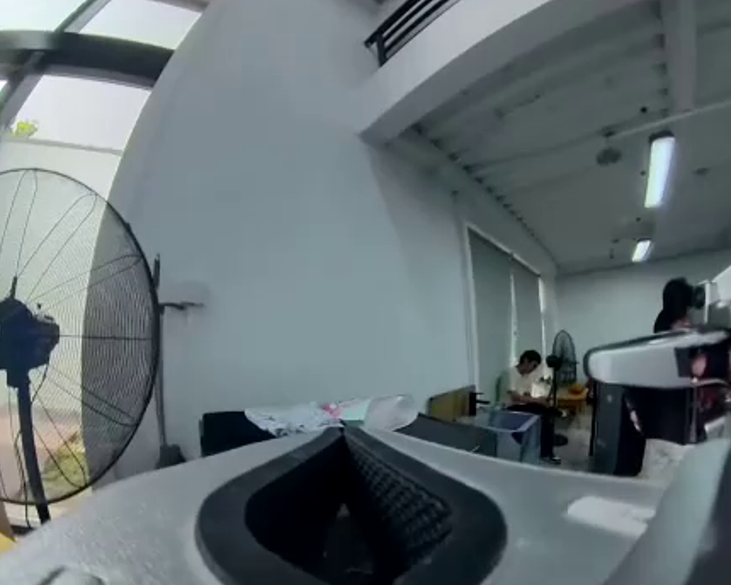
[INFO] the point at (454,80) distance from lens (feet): 3.8
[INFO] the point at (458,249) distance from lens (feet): 7.0
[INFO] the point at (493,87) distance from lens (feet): 4.6
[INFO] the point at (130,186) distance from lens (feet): 2.3
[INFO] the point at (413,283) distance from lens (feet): 5.4
